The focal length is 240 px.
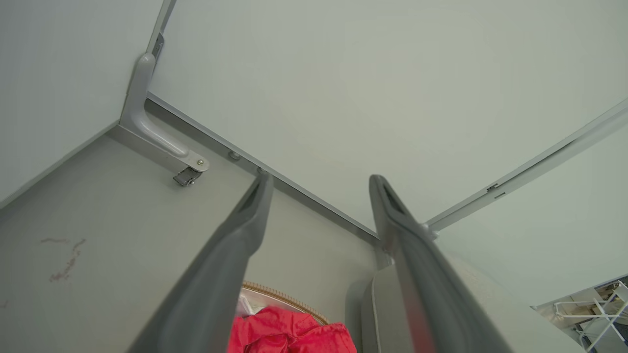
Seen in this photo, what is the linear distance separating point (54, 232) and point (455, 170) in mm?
941

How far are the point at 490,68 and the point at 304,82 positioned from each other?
0.43m

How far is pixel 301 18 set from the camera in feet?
1.61

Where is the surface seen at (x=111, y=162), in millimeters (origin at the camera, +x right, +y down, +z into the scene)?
(-460, -13, 522)

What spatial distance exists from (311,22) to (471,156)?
56.5 centimetres

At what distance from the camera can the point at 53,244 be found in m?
0.38

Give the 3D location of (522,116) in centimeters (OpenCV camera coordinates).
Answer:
(53.8, -13.2, 59.8)

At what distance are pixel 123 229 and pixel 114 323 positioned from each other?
17.0cm

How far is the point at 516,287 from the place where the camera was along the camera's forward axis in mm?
1096

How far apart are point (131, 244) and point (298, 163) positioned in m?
0.44

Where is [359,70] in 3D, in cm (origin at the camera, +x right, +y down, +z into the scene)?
(10.3, -22.6, 54.8)

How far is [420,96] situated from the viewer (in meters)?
0.58

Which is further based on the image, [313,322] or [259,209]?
[313,322]

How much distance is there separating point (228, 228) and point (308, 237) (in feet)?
2.39

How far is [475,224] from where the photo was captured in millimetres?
854

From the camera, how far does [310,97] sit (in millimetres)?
594

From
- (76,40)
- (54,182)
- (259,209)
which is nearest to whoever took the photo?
(259,209)

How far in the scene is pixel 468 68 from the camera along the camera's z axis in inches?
20.88

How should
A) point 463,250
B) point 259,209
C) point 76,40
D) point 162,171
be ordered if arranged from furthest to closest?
point 463,250
point 162,171
point 76,40
point 259,209

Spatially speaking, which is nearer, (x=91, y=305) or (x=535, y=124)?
(x=91, y=305)

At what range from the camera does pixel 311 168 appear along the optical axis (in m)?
0.73

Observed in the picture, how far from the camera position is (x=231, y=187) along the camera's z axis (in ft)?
2.30

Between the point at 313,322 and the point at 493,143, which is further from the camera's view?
the point at 493,143
